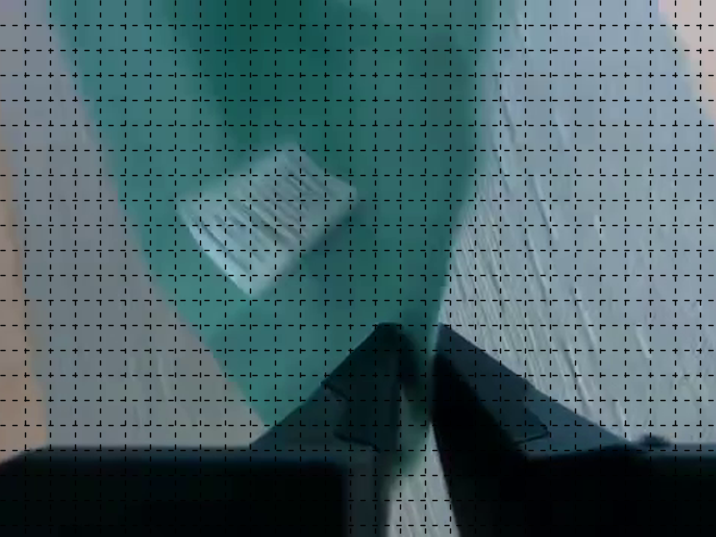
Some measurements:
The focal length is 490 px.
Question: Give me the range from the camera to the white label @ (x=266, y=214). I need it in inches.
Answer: ~9.4 in

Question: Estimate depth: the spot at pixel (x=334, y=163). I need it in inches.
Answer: ~9.4 in

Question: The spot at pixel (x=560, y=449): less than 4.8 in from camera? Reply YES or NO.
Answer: YES

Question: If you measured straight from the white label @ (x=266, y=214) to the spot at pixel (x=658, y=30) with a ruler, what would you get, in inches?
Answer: ~8.4 in

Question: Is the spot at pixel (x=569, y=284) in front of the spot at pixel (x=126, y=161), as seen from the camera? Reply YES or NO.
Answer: YES

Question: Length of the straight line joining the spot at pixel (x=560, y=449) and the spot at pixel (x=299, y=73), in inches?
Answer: ~9.2 in

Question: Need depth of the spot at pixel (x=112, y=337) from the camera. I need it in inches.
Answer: ~9.9 in

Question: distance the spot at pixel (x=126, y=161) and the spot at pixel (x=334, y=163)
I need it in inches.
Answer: ~4.4 in

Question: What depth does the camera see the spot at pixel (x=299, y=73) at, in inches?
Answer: ~9.7 in

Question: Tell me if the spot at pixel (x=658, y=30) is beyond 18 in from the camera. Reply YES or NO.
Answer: NO

